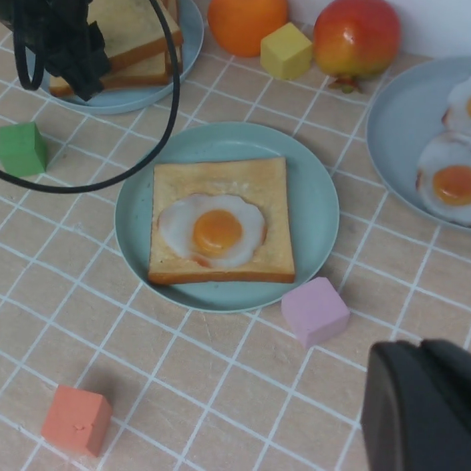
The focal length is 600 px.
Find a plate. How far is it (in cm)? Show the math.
Location: (227, 141)
Endpoints: (154, 290), (305, 147)
Apparent span = sqrt((305 - 154)^2 + (290 - 147)^2) = 208 px
Physical span ≈ 18.3 cm
Distance from the camera = focal length * physical span / apparent span = 600 * 18.3 / 208 = 52.8 cm
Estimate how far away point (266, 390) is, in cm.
44.8
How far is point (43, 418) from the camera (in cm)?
45.6
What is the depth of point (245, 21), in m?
0.578
